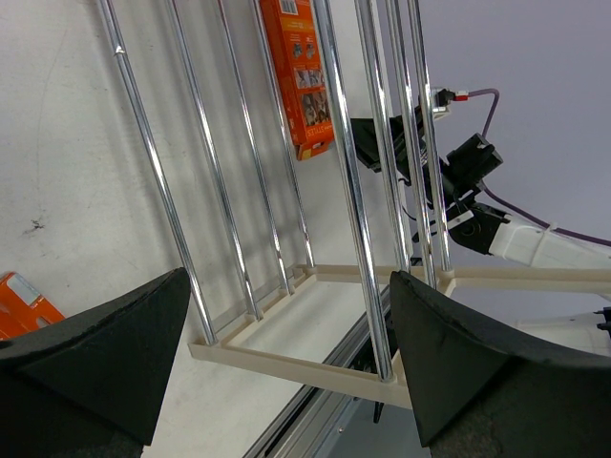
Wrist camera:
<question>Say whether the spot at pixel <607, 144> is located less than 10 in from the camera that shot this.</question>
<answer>No</answer>
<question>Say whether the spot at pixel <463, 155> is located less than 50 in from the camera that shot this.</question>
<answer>Yes</answer>
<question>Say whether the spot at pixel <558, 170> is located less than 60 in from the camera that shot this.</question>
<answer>Yes</answer>
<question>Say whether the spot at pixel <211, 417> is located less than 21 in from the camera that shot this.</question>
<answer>Yes</answer>
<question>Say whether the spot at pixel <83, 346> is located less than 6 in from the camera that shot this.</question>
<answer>Yes</answer>
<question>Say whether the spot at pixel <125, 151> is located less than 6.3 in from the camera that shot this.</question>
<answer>No</answer>
